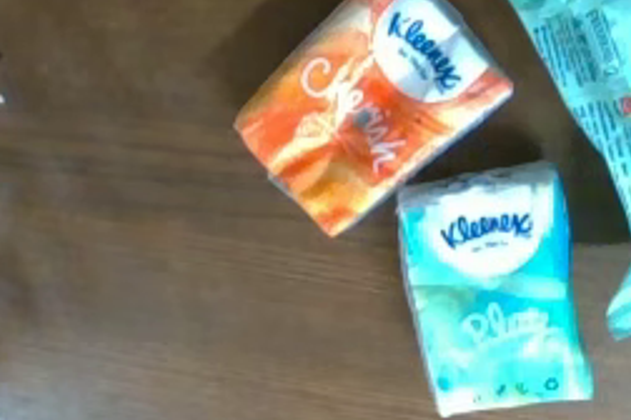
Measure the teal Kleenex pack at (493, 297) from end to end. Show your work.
Physical size ≈ 7.5 cm
Edges: (475, 175), (509, 405)
Size in pixels = √((509 - 475)² + (405 - 175)²) = 232 px
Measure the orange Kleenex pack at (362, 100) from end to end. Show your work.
Physical size ≈ 7.7 cm
Edges: (271, 174), (462, 20)
Size in pixels = √((462 - 271)² + (174 - 20)²) = 245 px
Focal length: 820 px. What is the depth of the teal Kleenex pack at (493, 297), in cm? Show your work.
Depth = focal length × physical size / size in pixels = 820 × 7.5 / 232 = 26.5 cm
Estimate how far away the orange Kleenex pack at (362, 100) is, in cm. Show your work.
Depth = focal length × physical size / size in pixels = 820 × 7.7 / 245 = 25.8 cm
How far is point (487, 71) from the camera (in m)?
0.249
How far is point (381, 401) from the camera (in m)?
0.297
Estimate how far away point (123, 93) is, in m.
0.283
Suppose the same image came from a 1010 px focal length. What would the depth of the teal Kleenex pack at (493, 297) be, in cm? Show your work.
Depth = focal length × physical size / size in pixels = 1010 × 7.5 / 232 = 32.7 cm
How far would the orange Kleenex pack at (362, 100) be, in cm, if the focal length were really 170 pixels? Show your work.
Depth = focal length × physical size / size in pixels = 170 × 7.7 / 245 = 5.3 cm
